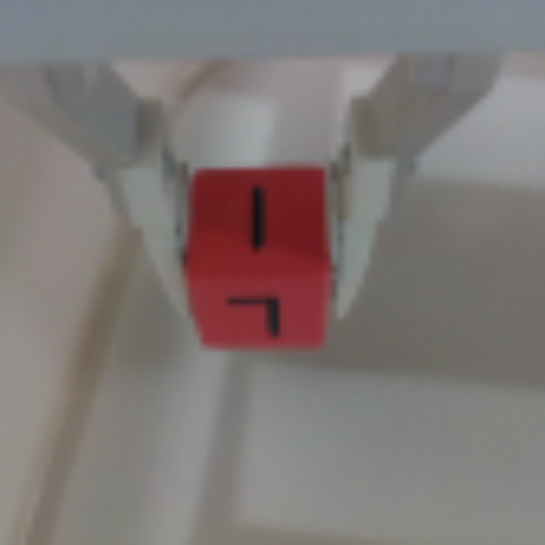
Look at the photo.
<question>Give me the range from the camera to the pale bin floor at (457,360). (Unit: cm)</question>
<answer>22.0 centimeters</answer>
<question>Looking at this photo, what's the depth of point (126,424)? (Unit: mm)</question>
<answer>218 millimeters</answer>
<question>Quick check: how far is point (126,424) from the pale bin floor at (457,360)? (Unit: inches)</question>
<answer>4.2 inches</answer>
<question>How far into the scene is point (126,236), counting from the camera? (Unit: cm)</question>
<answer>24.8 centimeters</answer>
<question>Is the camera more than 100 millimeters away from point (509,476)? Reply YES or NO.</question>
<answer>YES</answer>
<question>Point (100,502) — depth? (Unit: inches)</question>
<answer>8.1 inches</answer>
